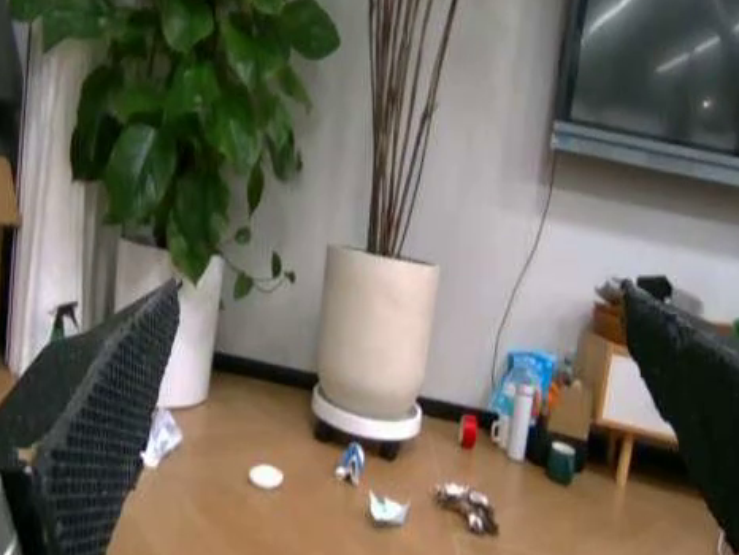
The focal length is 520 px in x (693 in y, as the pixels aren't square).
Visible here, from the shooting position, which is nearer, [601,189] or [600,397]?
[600,397]

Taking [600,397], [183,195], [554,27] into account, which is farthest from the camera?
[554,27]

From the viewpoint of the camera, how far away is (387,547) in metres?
1.229

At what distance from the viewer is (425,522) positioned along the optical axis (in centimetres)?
136.9

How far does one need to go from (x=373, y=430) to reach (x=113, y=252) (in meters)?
1.174

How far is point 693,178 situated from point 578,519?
1.201 metres

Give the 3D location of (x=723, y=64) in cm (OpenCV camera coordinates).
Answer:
(132.4, -59.7, 197.1)

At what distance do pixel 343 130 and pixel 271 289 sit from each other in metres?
0.582

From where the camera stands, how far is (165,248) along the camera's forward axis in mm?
1729

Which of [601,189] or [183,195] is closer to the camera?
[183,195]

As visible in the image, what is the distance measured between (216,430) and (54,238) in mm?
728

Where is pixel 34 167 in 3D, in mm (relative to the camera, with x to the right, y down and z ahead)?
(-1108, -273, 1631)

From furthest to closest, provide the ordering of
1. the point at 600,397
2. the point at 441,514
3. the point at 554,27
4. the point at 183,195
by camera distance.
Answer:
the point at 554,27, the point at 600,397, the point at 183,195, the point at 441,514

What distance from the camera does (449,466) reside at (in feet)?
5.687

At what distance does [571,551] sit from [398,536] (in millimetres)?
486

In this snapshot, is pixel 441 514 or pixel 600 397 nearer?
pixel 441 514

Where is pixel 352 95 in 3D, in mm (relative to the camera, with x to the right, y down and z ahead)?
(-70, -560, 2123)

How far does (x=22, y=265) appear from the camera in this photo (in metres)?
1.647

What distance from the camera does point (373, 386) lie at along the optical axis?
5.437 feet

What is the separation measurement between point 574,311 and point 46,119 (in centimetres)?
202.6

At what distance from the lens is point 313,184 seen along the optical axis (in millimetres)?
2151

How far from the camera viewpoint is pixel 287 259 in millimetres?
2170

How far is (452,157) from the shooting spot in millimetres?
2118
